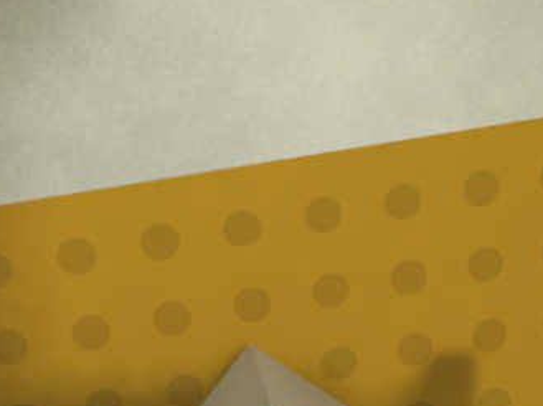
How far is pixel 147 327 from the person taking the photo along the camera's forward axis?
152 millimetres

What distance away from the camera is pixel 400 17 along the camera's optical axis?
0.144 meters

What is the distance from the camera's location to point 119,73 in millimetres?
138

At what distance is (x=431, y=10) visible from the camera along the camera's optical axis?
0.145 meters

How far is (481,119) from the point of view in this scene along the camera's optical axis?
0.501ft

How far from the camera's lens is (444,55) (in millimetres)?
148

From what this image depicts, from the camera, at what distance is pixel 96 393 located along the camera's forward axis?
154 millimetres

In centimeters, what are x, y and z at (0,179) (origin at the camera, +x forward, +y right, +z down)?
(13.9, -4.7, -0.4)

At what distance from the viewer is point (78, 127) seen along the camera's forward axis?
0.139m

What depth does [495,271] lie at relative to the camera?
162mm
